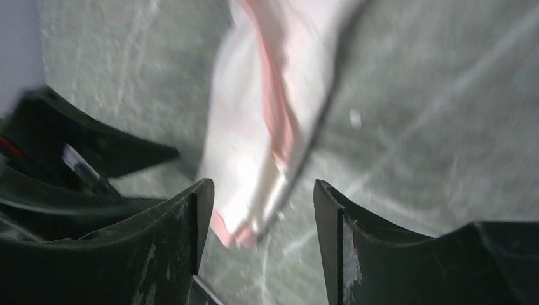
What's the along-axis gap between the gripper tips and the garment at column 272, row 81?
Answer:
About 6.6 centimetres, forward only.
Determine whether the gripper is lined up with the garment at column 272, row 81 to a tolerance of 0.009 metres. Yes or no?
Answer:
no
